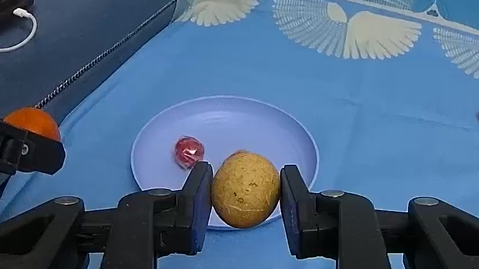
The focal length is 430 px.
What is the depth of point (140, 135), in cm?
46.0
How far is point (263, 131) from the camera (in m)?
0.504
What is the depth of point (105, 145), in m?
0.477
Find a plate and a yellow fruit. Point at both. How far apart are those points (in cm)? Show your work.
Plate: at (226, 125), depth ≈ 51.2 cm
Yellow fruit: at (245, 181), depth ≈ 12.9 cm
Difference in the image plane ≈ 3.8 cm
Depth difference = 51.2 - 12.9 = 38.3 cm
Distance = sqrt(difference in the image plane^2 + depth difference^2) = sqrt(3.8^2 + 38.3^2) = 38.5 cm
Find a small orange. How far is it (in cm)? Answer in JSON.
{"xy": [34, 120], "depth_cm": 21.3}
